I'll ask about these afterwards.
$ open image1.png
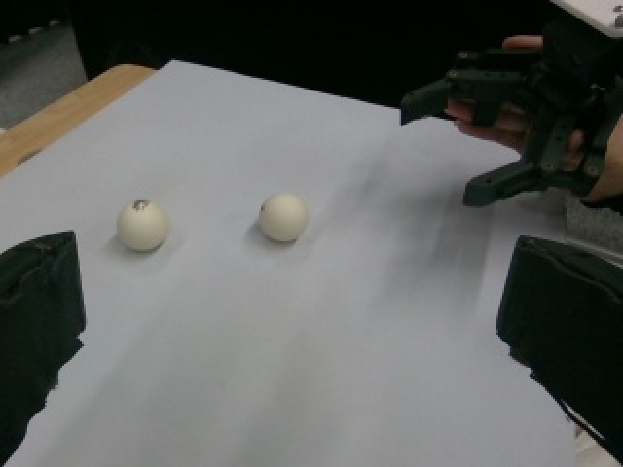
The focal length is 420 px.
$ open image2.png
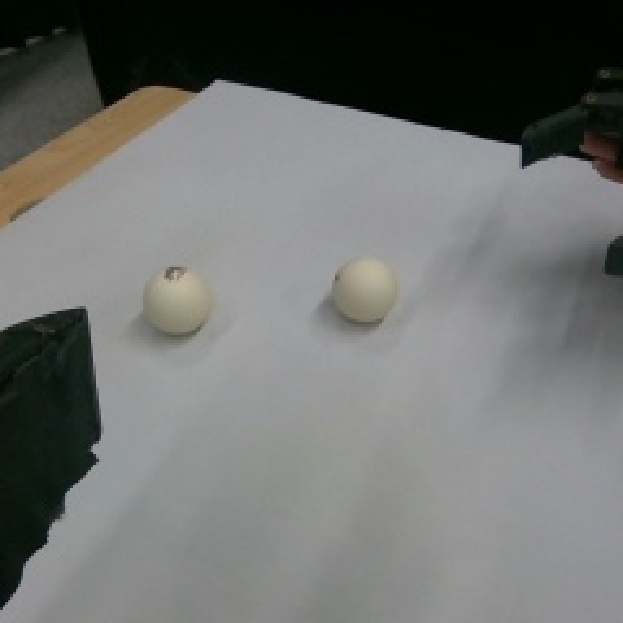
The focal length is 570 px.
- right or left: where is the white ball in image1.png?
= left
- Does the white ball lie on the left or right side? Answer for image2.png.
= left
